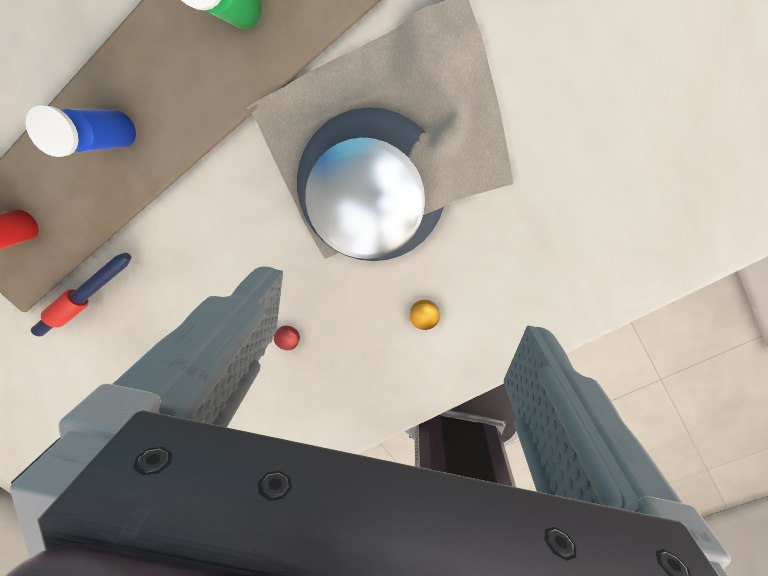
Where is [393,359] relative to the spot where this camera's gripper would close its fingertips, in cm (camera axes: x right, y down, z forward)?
(0.7, 7.8, 35.1)

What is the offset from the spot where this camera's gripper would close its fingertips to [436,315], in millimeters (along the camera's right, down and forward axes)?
(57, 17, 306)

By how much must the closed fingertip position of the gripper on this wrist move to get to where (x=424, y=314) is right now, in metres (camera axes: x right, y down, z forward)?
(0.042, 0.016, 0.305)

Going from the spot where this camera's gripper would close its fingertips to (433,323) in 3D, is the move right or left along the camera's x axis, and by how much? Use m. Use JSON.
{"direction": "right", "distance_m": 0.054}

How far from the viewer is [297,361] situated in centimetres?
51.4

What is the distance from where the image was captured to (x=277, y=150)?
1.328 ft

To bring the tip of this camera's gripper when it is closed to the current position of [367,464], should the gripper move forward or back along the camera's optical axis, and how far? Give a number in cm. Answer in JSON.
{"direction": "back", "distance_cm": 9.0}

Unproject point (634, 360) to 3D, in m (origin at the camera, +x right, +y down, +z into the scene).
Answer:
(0.848, 0.246, 1.302)

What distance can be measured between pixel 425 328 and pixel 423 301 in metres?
0.034

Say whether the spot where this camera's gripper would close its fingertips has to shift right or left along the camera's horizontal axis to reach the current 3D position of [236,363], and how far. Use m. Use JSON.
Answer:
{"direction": "left", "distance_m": 0.048}

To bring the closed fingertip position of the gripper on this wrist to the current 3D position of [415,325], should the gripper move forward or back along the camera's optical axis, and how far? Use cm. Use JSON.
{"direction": "forward", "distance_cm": 31.4}

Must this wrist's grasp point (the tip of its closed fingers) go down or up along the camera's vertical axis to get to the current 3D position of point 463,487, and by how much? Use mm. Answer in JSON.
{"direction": "down", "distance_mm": 17}

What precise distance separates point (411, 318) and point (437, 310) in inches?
1.28

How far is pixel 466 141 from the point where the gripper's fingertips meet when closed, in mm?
298

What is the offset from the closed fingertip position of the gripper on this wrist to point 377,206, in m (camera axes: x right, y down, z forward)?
(-0.012, -0.090, 0.197)

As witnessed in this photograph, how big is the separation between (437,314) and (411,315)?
31mm

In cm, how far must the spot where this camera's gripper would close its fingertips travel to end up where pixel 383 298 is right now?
31.6

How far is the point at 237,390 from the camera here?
11.6cm

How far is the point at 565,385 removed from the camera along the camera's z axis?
11.5 cm

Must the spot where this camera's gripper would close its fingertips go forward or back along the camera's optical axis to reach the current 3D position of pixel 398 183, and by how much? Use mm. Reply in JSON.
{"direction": "forward", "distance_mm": 187}
